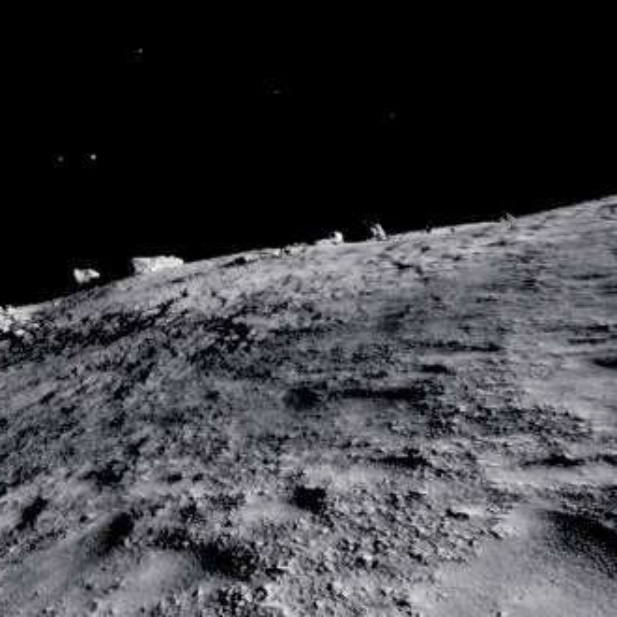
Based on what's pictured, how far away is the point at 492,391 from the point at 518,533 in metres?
3.46

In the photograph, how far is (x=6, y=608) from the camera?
4.57 metres

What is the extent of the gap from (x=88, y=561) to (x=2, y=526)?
2.62m

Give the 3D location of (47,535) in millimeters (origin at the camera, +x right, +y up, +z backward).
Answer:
(-2827, -2458, -6171)

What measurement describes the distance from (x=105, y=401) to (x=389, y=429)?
318 inches

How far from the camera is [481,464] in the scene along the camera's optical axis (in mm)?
5412

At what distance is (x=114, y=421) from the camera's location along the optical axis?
10983 mm

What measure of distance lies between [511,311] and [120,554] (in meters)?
8.44

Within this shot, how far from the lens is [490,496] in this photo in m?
4.70

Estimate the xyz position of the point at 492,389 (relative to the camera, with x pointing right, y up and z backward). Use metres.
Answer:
(2.08, -0.95, -7.45)

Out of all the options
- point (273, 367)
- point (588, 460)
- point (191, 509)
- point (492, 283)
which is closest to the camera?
point (588, 460)

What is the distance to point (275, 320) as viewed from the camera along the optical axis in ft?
55.7

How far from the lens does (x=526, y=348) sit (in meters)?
9.09

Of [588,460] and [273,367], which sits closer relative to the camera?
[588,460]

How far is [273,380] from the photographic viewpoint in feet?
35.7

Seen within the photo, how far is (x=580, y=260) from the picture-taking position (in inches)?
564

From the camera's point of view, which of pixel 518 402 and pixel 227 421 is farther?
pixel 227 421

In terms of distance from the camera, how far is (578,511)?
13.8 ft

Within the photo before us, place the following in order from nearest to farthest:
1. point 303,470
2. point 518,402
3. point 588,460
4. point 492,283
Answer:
point 588,460, point 303,470, point 518,402, point 492,283

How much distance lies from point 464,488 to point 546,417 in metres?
1.71

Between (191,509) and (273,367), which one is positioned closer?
(191,509)

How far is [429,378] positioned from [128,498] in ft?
14.1

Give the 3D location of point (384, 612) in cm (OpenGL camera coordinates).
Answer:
(38, -165, -341)
